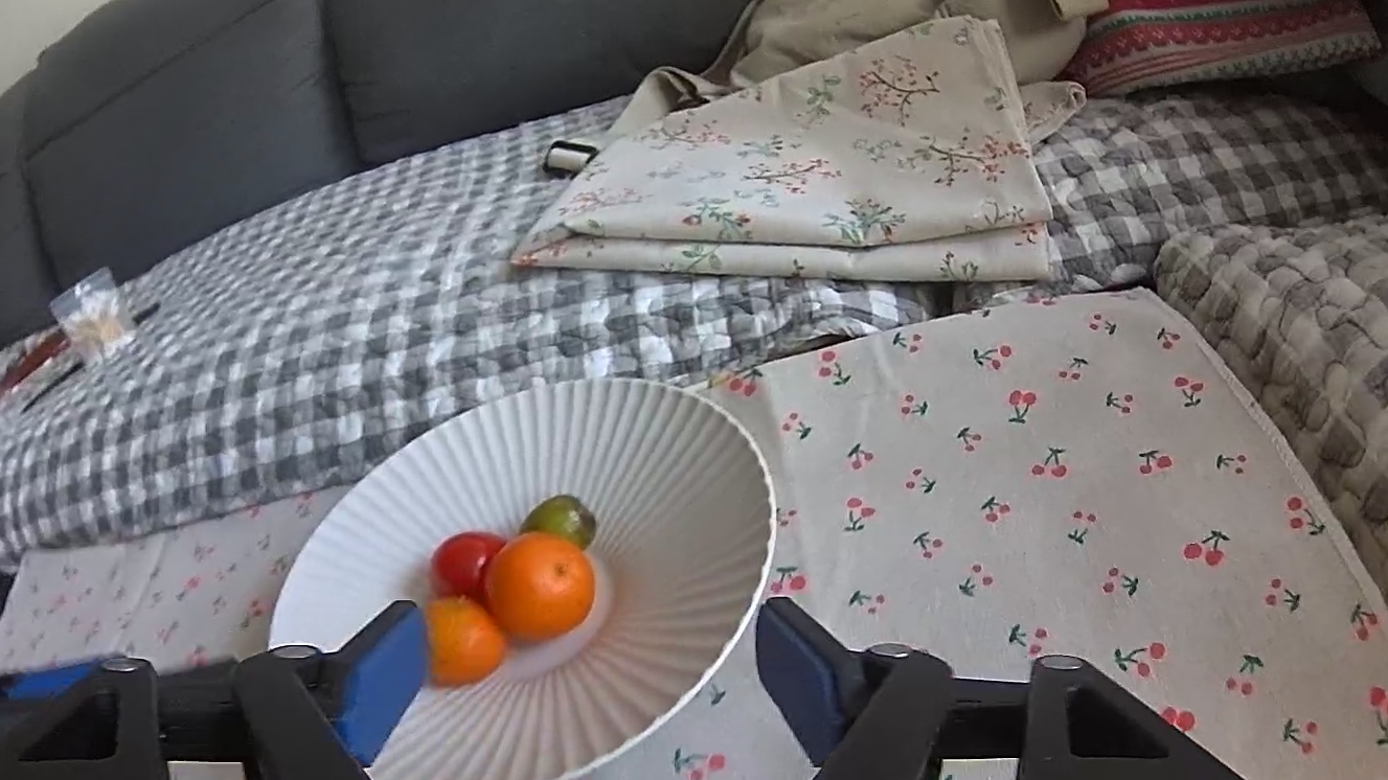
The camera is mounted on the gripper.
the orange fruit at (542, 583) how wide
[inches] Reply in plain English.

1.7 inches or so.

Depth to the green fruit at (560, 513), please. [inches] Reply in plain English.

12.8 inches.

